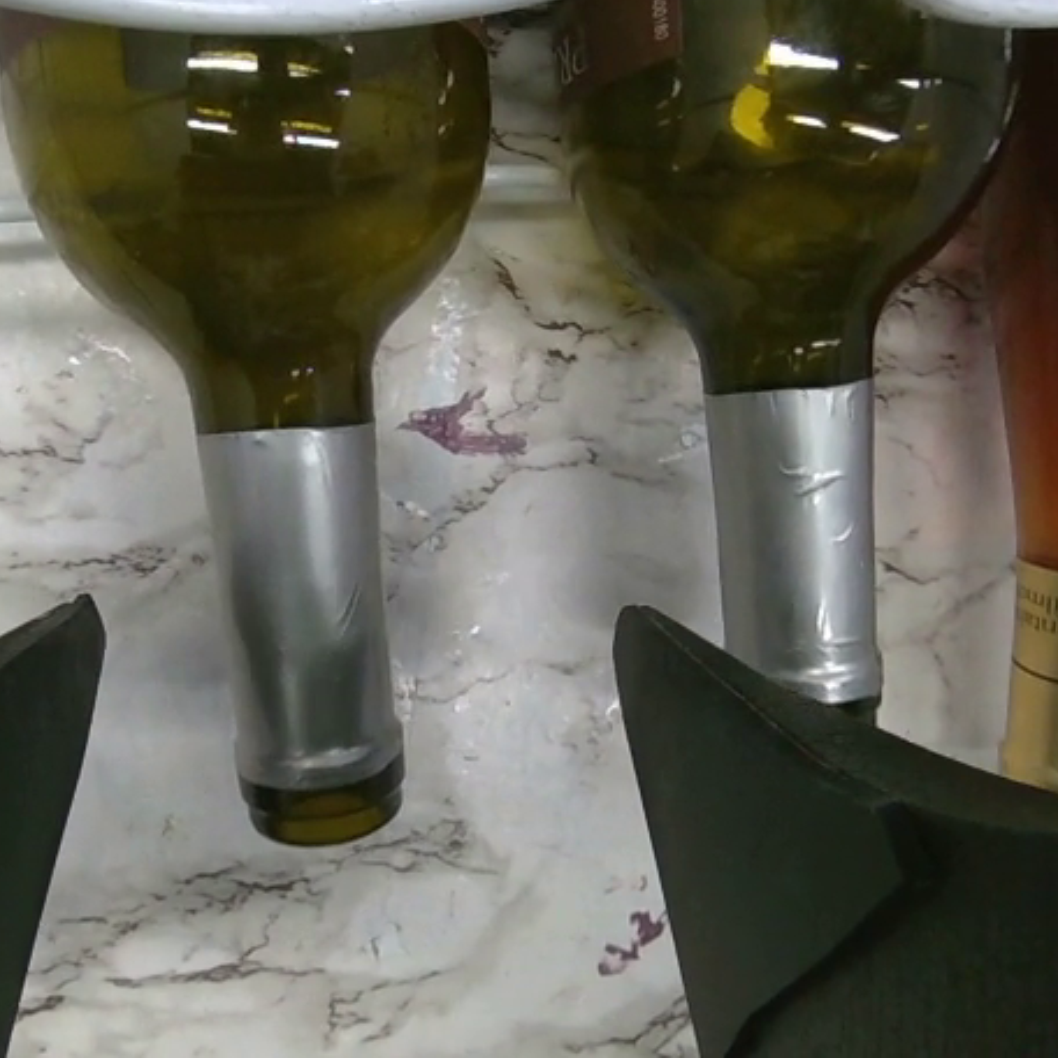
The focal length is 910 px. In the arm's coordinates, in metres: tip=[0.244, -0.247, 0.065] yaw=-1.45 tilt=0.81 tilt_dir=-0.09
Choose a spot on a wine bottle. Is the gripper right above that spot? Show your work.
Wine bottle: at (258, 198)
Spot straight below the gripper: (356, 627)
Offset right in the picture ~ -0.016 m
Offset up in the picture ~ 0.063 m
Picture right, in the arm's axes = (cos(yaw), sin(yaw)) = (cos(-1.45), sin(-1.45)) = (0.121, -0.993)
Picture up, in the arm's axes = (-sin(yaw), cos(yaw)) = (0.993, 0.121)
Move = offset right * picture right + offset up * picture up = -0.016 * (0.121, -0.993) + 0.063 * (0.993, 0.121) = (0.061, 0.024) m
New position = tip + move = (0.244, -0.247) + (0.061, 0.024) = (0.305, -0.223) m
Length of the move = sqrt(0.061**2 + 0.024**2) = 0.066 m
Lined up (within 0.02 m)? 0.066 >= 0.02, so no
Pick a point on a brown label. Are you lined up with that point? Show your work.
Brown label: at (625, 26)
Spot straight below the gripper: (356, 627)
Offset right in the picture ~ 0.041 m
Offset up in the picture ~ 0.095 m
Picture right, in the arm's axes = (cos(yaw), sin(yaw)) = (cos(-1.45), sin(-1.45)) = (0.121, -0.993)
Picture up, in the arm's axes = (-sin(yaw), cos(yaw)) = (0.993, 0.121)
Move = offset right * picture right + offset up * picture up = 0.041 * (0.121, -0.993) + 0.095 * (0.993, 0.121) = (0.099, -0.029) m
New position = tip + move = (0.244, -0.247) + (0.099, -0.029) = (0.343, -0.276) m
Length of the move = sqrt(0.099**2 + (-0.029)**2) = 0.103 m
Lined up (within 0.02 m)? 0.103 >= 0.02, so no
